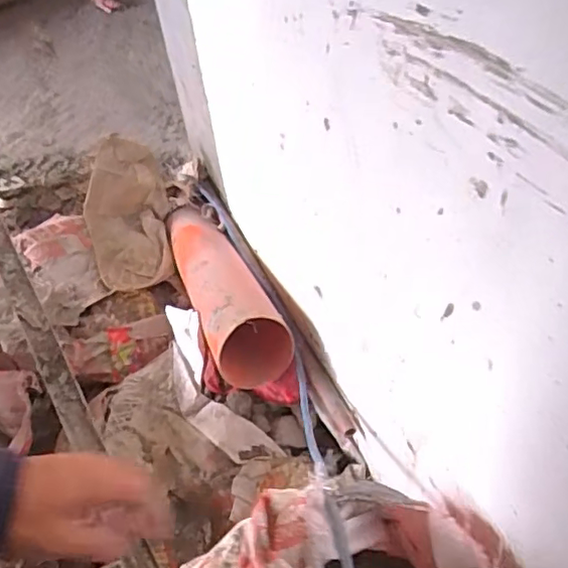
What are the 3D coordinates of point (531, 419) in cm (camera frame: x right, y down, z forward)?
(14.3, 7.9, 33.6)

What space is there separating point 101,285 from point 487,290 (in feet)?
2.647

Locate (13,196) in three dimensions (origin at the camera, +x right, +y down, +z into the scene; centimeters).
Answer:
(-62.8, -20.2, 134.4)

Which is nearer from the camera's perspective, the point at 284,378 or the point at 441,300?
the point at 441,300

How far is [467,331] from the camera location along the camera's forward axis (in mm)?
368

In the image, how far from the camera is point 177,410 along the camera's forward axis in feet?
2.805

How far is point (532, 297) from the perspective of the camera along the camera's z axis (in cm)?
29.0

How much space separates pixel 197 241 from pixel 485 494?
0.702 m

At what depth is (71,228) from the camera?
1.070 meters

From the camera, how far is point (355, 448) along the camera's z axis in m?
0.791

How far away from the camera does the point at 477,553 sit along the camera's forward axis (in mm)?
440

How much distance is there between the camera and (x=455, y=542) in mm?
454

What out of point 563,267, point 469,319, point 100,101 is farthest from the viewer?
point 100,101

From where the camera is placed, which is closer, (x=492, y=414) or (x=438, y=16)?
(x=438, y=16)

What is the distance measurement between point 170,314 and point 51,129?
936 millimetres

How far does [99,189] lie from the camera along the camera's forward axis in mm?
1112

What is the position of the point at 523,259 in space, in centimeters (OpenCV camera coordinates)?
(11.7, -1.2, 28.4)

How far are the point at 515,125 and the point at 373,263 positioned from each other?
24.0 centimetres

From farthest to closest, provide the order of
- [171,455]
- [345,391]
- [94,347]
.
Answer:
[94,347] → [171,455] → [345,391]

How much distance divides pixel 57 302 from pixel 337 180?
2.127 feet

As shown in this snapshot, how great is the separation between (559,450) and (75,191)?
1.291 metres

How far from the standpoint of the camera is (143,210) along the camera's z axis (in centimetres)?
113.6

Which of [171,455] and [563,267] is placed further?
[171,455]
